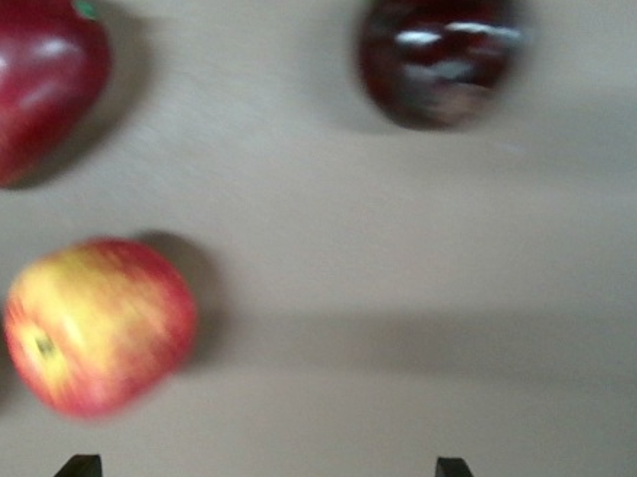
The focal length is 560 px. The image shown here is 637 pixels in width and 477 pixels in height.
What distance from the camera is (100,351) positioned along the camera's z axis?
8.21 inches

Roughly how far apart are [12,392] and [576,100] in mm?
314

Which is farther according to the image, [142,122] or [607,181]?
[142,122]

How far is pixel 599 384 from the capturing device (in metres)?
0.253

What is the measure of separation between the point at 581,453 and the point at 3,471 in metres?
0.312

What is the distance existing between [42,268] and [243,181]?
0.093 meters

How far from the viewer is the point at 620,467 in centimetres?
25.8

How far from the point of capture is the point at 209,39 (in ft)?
0.821

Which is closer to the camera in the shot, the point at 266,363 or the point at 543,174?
the point at 543,174

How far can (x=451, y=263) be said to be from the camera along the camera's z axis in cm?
25.3

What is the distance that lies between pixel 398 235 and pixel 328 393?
85 millimetres

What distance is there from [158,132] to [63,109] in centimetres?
4.6

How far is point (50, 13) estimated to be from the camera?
21.1cm

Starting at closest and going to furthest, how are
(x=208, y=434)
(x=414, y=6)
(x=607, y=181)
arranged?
(x=414, y=6), (x=607, y=181), (x=208, y=434)

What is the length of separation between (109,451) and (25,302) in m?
0.126

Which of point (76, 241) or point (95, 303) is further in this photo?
point (76, 241)

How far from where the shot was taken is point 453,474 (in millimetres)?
135

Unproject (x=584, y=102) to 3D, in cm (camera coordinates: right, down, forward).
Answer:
(10.8, -5.5, 23.4)

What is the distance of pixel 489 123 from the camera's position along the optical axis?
240 millimetres

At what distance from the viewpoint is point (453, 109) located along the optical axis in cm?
19.9

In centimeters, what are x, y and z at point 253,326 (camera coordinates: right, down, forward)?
(-3.2, 4.3, 27.1)

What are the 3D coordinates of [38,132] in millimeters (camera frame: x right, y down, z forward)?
(-113, -43, 226)

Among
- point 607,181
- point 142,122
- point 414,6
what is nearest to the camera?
point 414,6
